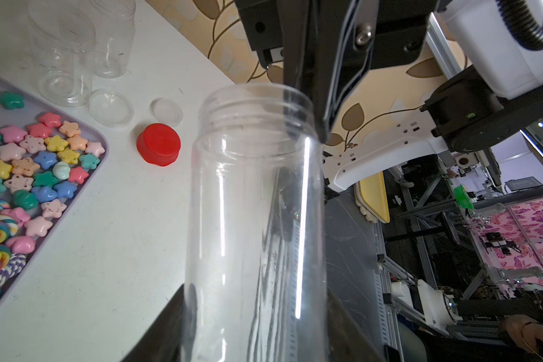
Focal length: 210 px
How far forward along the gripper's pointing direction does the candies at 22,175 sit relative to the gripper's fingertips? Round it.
That'd be 7 in.

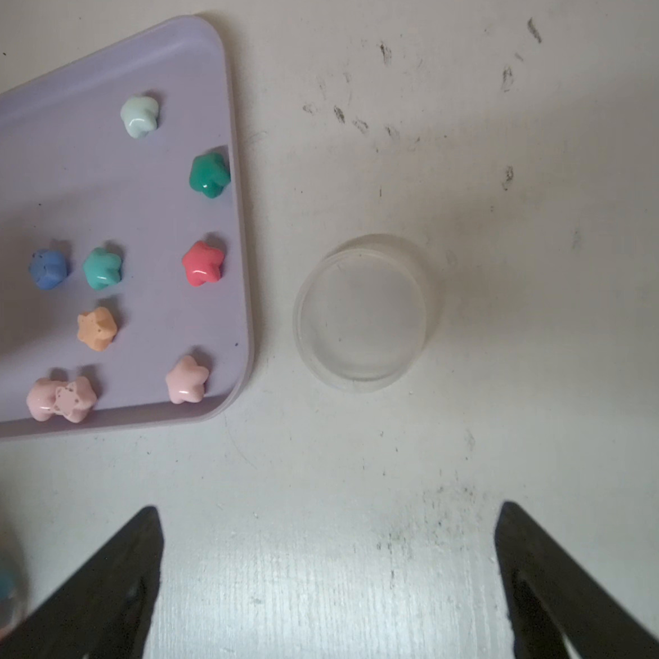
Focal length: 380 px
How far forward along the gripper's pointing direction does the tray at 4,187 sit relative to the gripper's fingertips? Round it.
That'd be 9 in.

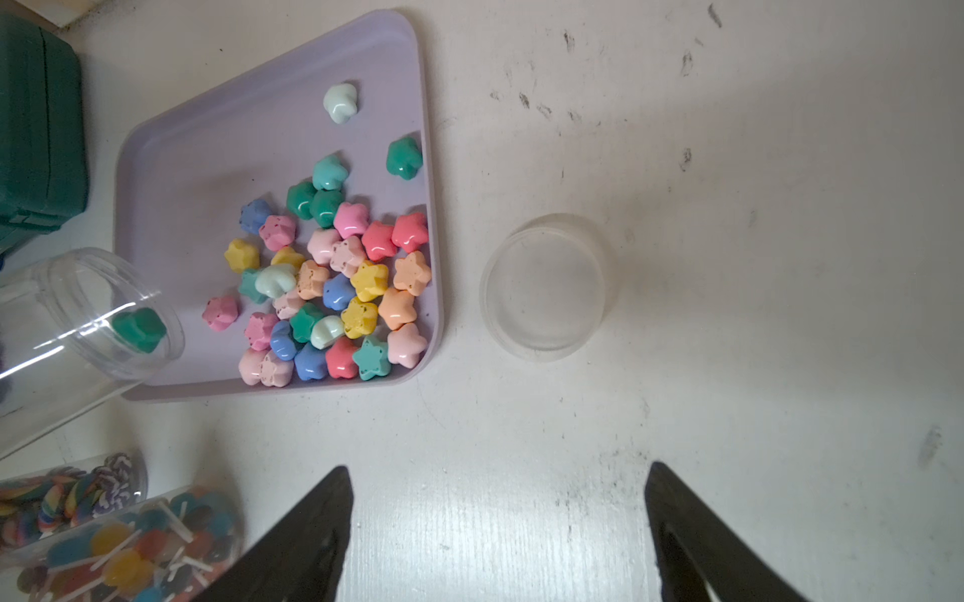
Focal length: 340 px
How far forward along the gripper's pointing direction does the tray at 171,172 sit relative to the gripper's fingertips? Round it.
That'd be 10 in.

